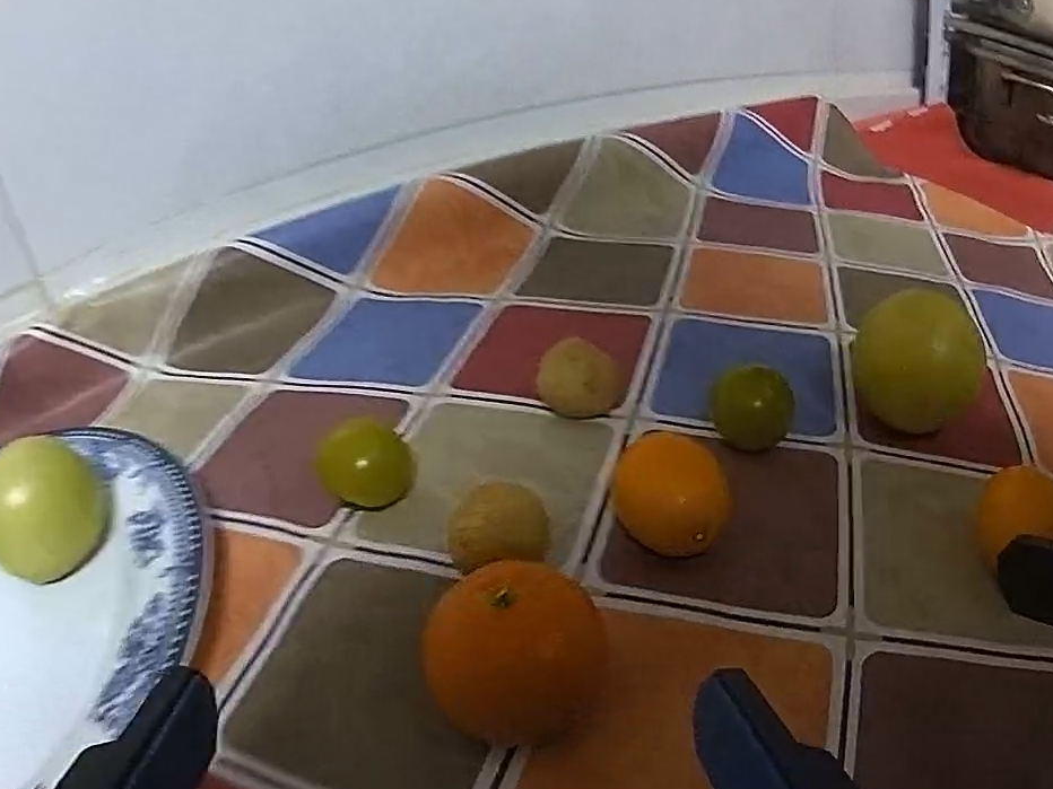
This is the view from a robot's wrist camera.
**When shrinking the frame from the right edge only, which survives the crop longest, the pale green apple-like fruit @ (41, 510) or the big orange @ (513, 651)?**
the pale green apple-like fruit

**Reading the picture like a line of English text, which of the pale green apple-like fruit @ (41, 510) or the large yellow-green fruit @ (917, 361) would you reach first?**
the pale green apple-like fruit

